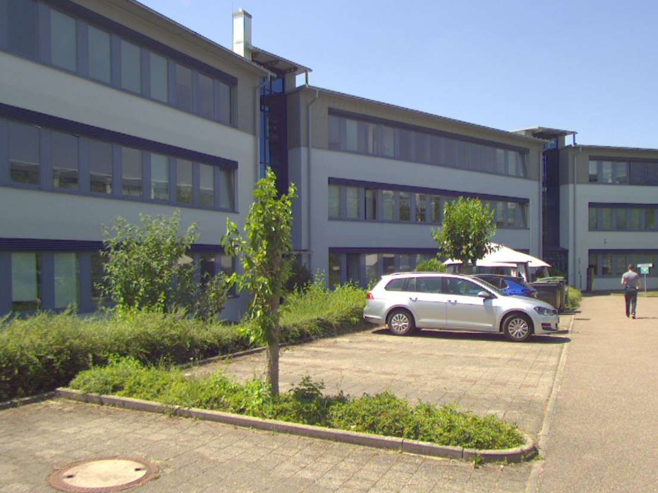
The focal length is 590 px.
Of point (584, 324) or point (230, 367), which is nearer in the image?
point (230, 367)

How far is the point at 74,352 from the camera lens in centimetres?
704

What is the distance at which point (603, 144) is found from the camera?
41.3 meters

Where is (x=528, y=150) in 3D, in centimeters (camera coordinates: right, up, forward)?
(1313, 610, 3935)

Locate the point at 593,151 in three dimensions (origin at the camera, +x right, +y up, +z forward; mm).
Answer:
(18514, 6320, 41805)

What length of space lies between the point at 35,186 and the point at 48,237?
1311mm

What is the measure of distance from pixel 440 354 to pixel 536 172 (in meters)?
31.7

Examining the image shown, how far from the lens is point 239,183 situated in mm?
23679

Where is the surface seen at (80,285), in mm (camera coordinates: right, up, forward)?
(-7059, -1072, 16817)

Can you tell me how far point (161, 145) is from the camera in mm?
19638

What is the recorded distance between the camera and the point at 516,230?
37930 mm

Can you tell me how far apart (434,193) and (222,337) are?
25.8 metres

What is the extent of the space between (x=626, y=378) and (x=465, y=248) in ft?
25.3

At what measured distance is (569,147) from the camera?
137 feet

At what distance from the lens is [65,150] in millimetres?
16649

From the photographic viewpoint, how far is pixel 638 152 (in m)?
42.9

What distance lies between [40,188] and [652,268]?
34.0m

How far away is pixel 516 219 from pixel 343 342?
29.1 meters

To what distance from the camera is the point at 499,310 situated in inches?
512

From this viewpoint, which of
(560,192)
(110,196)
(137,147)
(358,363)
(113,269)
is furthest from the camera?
(560,192)

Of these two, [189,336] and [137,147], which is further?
[137,147]

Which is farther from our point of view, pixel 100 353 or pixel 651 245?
pixel 651 245

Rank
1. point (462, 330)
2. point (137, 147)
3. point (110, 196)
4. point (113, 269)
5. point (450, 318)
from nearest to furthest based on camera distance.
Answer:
point (113, 269), point (450, 318), point (462, 330), point (110, 196), point (137, 147)
